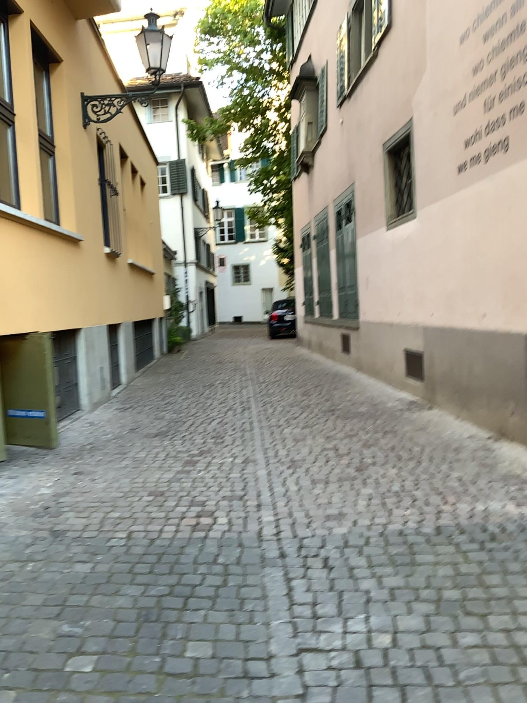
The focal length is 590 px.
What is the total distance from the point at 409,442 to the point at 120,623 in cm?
308

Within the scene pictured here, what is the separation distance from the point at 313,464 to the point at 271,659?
2.39 m

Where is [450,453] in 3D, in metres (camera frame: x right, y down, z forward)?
(1.45, 0.84, 4.53)

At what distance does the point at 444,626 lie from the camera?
91.3 inches

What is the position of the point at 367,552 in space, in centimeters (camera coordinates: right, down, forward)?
(54, 107, 304)

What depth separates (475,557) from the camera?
2865 mm

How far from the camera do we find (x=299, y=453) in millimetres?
4809

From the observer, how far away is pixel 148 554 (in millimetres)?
3035

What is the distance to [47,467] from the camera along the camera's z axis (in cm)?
455

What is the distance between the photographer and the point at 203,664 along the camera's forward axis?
215 cm

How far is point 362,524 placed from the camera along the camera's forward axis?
340 centimetres

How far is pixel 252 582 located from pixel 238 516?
829 mm

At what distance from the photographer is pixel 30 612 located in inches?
96.7

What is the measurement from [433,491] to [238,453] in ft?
5.63

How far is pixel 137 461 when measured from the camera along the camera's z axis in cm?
472

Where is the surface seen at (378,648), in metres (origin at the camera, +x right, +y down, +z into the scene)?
(0.44, 1.14, 2.20)

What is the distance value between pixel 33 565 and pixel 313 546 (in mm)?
1419
